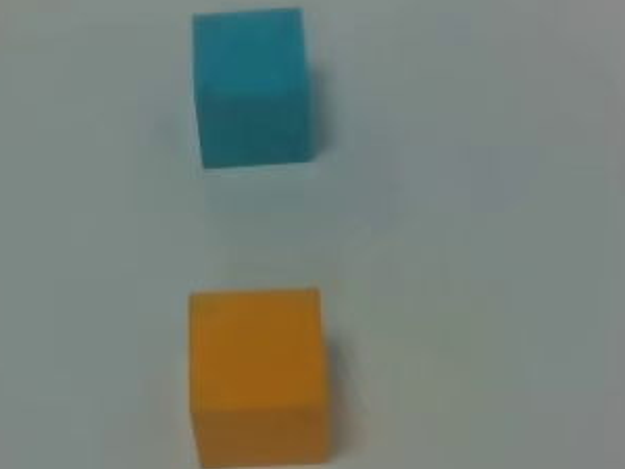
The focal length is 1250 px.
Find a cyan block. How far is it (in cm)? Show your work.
Position in the image: (253, 86)
Edges: (248, 10), (259, 166)
Apparent span = √((259 - 248)² + (166 - 10)²) = 156 px
Real span ≈ 5.6 cm
Distance = focal length · real span / apparent span = 1250 · 5.6 / 156 = 44.9 cm
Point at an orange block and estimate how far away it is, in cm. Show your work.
Position in the image: (259, 378)
Edges: (256, 290), (263, 465)
Apparent span = √((263 - 256)² + (465 - 290)²) = 175 px
Real span ≈ 5.3 cm
Distance = focal length · real span / apparent span = 1250 · 5.3 / 175 = 37.9 cm
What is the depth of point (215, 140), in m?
0.449
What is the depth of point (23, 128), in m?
0.480
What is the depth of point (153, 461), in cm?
38.7
